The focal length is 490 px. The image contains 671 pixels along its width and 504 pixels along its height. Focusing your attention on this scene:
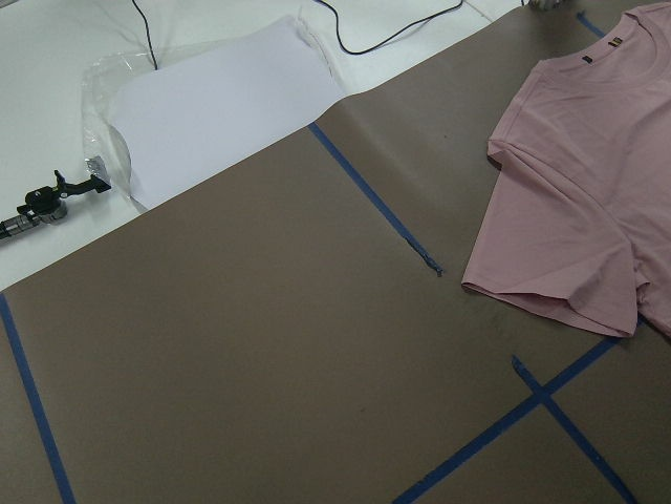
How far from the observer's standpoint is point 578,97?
60.0cm

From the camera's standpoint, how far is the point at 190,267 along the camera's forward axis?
0.527m

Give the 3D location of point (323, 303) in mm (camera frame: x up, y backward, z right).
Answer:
(-50, -498, -13)

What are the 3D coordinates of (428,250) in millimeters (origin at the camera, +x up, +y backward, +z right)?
(5, -517, 98)

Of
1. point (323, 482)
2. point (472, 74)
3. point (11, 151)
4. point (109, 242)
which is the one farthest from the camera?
point (11, 151)

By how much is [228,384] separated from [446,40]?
25.91 inches

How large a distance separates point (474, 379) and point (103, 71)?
2.477 feet

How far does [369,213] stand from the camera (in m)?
0.543

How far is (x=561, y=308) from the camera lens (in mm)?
478

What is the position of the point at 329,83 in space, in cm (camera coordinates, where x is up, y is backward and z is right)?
(26.5, -75.6, -1.0)

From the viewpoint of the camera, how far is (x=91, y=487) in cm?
43.3

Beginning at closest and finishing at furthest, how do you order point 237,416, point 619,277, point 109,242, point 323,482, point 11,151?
point 323,482 → point 237,416 → point 619,277 → point 109,242 → point 11,151

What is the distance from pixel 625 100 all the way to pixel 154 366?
619mm

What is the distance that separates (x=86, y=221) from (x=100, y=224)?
0.022m

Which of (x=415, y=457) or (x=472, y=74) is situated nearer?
(x=415, y=457)

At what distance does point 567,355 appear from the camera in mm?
458

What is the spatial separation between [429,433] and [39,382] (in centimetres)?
38.0

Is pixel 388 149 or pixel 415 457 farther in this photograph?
pixel 388 149

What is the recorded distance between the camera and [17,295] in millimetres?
525

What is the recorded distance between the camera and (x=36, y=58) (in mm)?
849

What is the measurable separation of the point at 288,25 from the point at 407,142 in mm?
383

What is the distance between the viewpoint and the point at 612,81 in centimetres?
60.8

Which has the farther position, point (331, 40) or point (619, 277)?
point (331, 40)
